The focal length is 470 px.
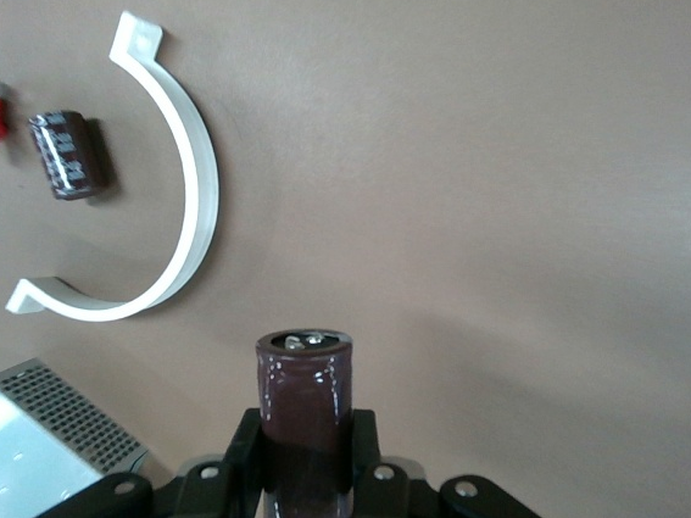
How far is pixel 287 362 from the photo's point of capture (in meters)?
0.134

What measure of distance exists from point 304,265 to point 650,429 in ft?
0.654

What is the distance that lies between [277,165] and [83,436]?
0.218 metres

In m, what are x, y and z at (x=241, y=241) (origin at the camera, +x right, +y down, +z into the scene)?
(-0.060, -0.010, 0.274)

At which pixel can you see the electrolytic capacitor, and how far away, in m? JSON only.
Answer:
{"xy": [306, 391], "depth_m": 0.134}

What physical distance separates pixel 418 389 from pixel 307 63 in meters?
0.186

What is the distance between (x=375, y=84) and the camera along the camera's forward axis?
24.3cm

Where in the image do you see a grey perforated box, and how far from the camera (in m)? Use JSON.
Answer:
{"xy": [29, 440], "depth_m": 0.291}

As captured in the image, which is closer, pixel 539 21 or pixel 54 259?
pixel 539 21

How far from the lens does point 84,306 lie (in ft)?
0.945

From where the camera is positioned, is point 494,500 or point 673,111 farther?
point 673,111

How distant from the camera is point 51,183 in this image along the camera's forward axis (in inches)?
10.48

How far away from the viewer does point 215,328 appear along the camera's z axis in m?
0.288

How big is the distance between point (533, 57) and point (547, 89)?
0.016 m

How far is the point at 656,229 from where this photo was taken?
0.224 m

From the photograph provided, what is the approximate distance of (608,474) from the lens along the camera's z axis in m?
0.246

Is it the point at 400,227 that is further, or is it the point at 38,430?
the point at 38,430

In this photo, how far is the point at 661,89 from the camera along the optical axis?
8.45 inches

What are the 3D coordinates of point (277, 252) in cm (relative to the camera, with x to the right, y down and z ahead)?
(-3.9, -0.3, 27.0)

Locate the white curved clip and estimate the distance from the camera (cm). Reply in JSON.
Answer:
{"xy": [194, 196], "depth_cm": 25.2}
